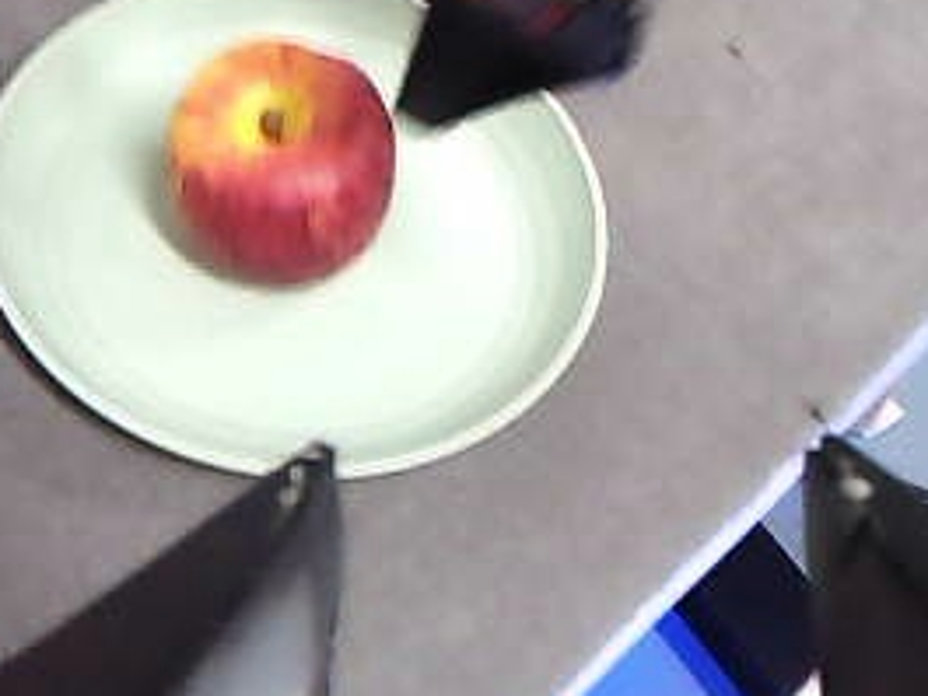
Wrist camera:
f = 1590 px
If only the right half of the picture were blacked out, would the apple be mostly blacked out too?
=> no
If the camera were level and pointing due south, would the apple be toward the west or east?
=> east
